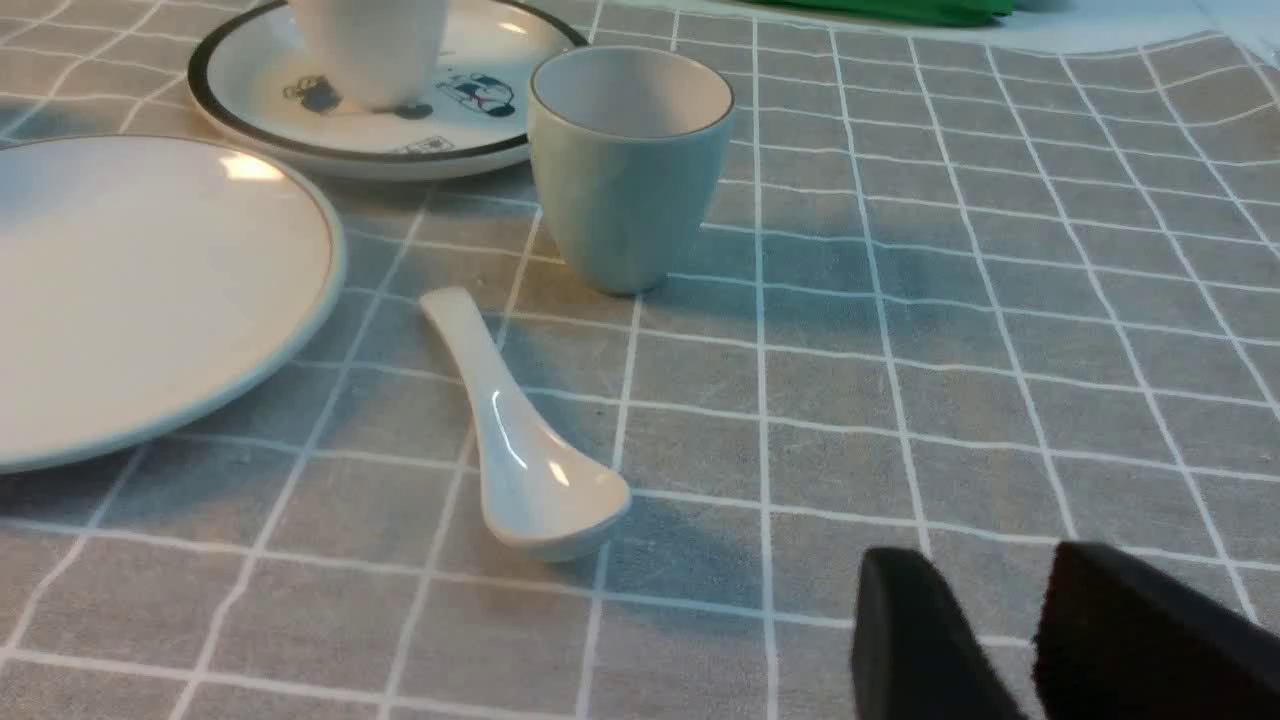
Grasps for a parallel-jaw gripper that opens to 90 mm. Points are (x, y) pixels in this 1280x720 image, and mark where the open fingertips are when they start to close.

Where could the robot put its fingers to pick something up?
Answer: [[504, 153], [747, 174]]

